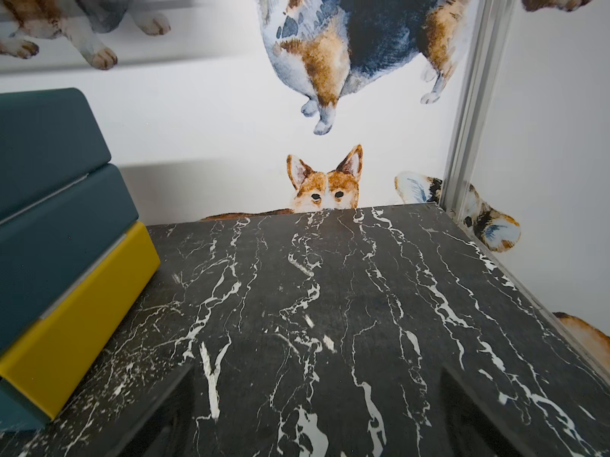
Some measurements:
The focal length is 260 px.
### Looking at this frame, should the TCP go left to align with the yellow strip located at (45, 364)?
Yes.

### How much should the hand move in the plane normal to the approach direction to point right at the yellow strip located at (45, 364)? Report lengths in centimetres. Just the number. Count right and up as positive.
[-22.7, -9.8]

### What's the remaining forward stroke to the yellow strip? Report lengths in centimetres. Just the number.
7.9

